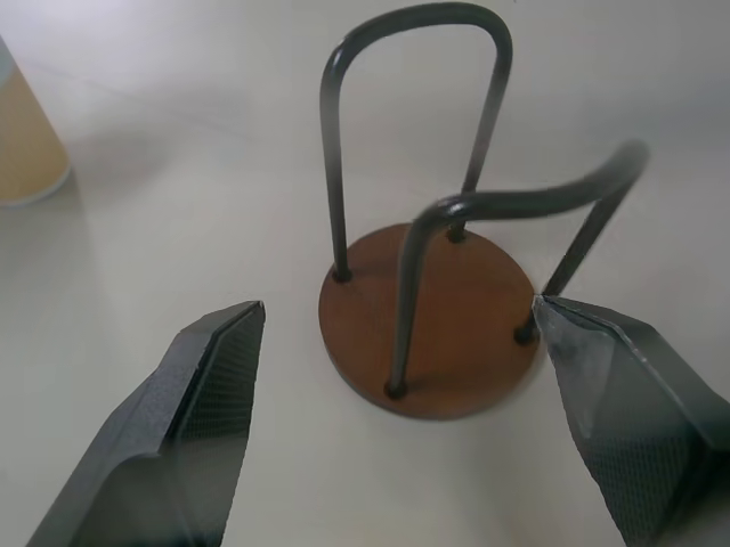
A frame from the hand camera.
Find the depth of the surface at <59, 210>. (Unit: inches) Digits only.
10.5
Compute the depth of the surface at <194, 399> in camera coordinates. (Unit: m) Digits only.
0.064
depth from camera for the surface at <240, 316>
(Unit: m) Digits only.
0.088
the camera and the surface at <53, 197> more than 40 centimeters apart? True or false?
false
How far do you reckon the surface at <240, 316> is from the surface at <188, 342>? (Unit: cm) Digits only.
1.5
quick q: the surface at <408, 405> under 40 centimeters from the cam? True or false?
true
